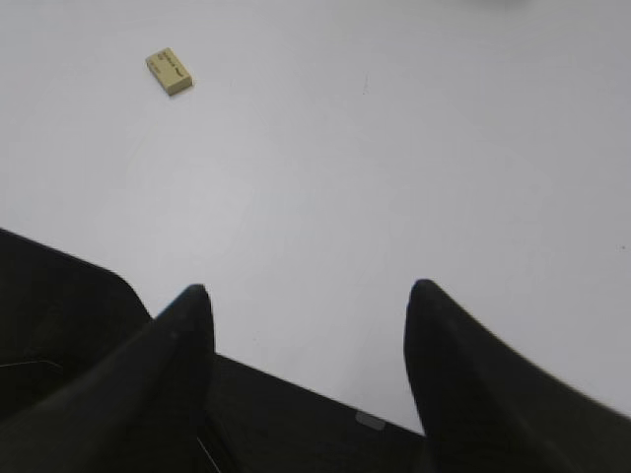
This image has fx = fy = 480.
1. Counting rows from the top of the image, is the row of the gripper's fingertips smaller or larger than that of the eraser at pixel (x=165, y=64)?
The row number is larger for the gripper's fingertips.
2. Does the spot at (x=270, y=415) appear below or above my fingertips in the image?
In the image, the spot at (x=270, y=415) is below the fingertips.
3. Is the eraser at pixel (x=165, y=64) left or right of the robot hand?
I'm going with left.
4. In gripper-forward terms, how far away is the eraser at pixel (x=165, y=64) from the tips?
Approx. 28.5 cm.
